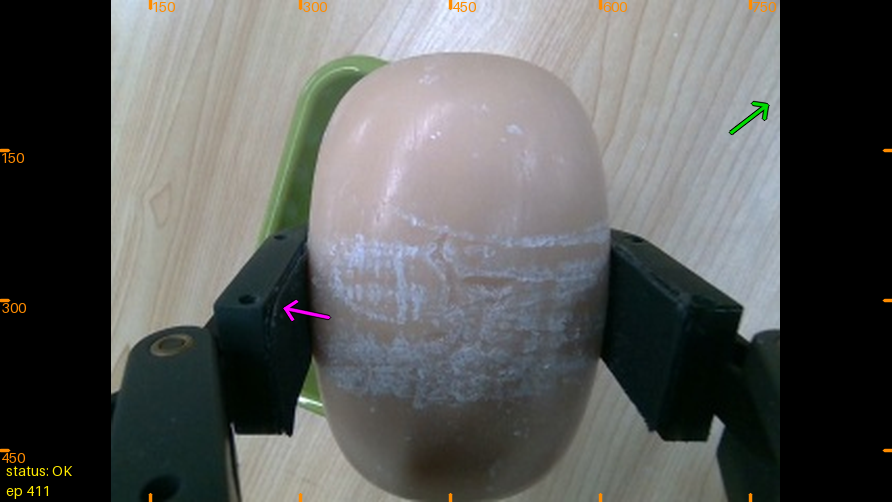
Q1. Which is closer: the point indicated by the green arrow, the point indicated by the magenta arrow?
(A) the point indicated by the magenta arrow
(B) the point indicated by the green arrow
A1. (A)

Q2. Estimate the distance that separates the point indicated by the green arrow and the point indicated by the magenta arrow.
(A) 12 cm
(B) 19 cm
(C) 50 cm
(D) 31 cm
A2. (B)

